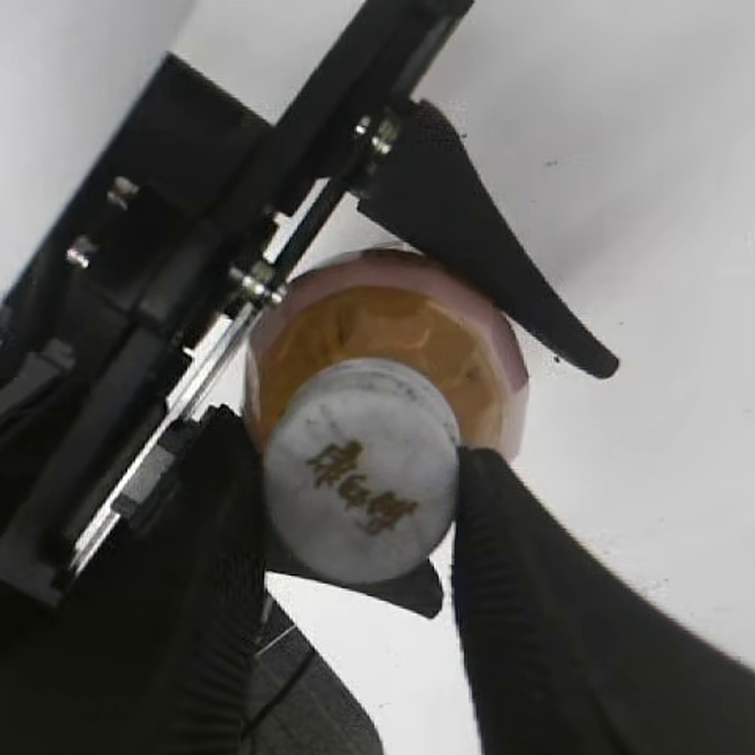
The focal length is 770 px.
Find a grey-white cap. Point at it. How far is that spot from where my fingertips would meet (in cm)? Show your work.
Where the fingertips would meet: at (363, 510), depth ≈ 12.1 cm
Grey-white cap: at (360, 452), depth ≈ 10.8 cm
Forward = object depth - fingertip depth = 10.8 - 12.1 = -1.3 cm
Right of the fingertips ≈ 0.0 cm
Down from the fingertips ≈ -1.1 cm
Total distance = √(forward² + right² + down²) = √((-1.3)² + 0.0² + (-1.1)²) = 1.7 cm
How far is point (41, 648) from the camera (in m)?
0.07
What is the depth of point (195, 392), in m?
0.17
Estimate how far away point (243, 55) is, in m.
0.32
